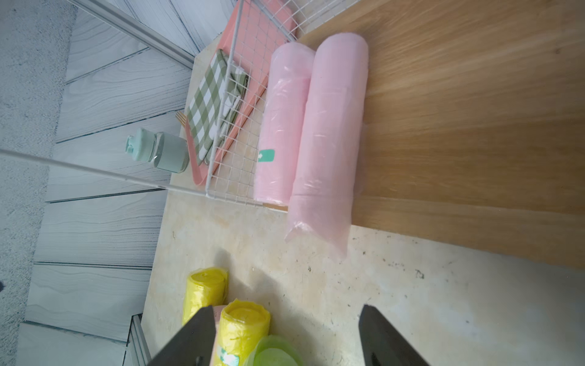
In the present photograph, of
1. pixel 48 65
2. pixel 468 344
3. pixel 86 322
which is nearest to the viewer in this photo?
pixel 468 344

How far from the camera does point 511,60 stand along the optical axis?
0.371 ft

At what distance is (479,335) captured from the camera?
0.367ft

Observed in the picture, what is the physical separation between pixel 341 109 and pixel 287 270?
15.5 cm

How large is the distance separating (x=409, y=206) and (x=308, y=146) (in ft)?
0.26

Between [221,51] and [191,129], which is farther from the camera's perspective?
[191,129]

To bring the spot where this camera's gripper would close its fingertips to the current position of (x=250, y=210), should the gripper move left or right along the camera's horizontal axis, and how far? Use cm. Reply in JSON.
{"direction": "left", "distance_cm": 5.3}

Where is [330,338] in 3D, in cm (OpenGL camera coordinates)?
(3.5, -11.3, -17.3)

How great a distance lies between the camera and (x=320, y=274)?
7.41 inches

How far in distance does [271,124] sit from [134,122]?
546 millimetres

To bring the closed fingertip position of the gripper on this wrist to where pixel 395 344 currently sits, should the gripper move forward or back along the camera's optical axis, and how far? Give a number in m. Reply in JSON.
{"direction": "back", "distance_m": 0.028}

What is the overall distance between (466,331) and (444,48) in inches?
6.48

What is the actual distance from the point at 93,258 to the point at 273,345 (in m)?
0.59

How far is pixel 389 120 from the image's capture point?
156mm

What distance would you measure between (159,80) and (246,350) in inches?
25.75

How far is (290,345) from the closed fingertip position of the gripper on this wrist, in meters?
0.13

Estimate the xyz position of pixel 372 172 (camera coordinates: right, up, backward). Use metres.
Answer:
(0.065, 0.016, -0.159)

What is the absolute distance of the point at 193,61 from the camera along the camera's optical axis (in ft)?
1.97

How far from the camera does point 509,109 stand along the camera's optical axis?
0.11m

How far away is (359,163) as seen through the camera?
0.17m

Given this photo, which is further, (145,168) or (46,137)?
(145,168)

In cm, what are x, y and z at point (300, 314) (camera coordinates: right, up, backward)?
(1.1, -10.8, -19.7)

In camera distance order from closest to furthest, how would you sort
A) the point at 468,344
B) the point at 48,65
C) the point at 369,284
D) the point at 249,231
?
the point at 468,344 → the point at 369,284 → the point at 249,231 → the point at 48,65

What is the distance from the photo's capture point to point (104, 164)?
0.51 m

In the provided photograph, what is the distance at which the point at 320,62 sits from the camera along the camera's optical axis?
0.15 m

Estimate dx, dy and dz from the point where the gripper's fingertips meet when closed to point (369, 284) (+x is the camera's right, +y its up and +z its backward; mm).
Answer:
(61, -14, -62)

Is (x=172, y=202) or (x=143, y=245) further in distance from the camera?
(x=143, y=245)
